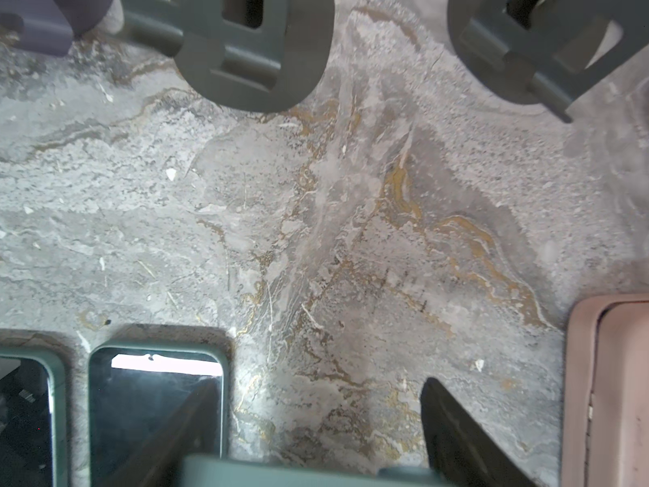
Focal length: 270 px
The surface at (351, 425) and the surface at (176, 347) sit about 10.6 centimetres from each other.
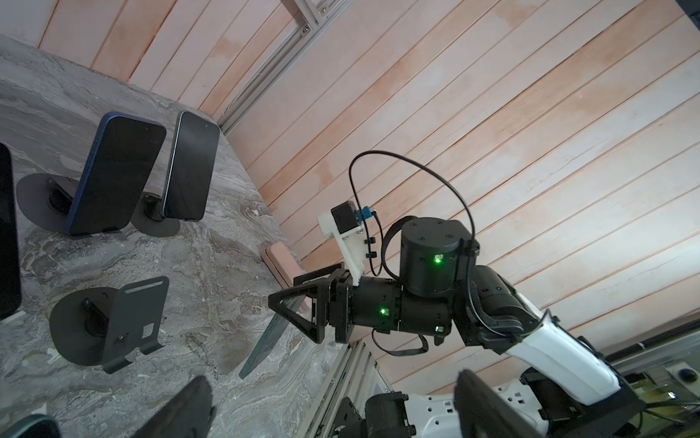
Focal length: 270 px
The surface at (34, 88) and the surface at (177, 364) sit about 42.6 centimetres from each other.
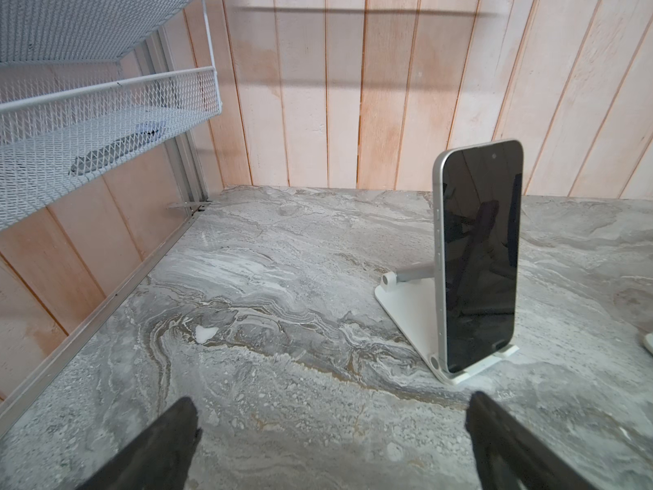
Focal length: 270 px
The surface at (465, 227) and the surface at (575, 303) sit about 19.9 centimetres from each other.
